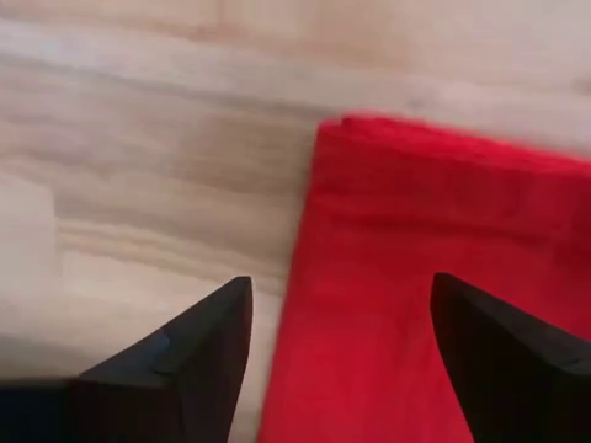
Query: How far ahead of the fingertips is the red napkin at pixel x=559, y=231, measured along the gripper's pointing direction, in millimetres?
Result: That'd be 7 mm.
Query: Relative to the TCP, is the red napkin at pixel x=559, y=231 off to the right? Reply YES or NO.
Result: YES
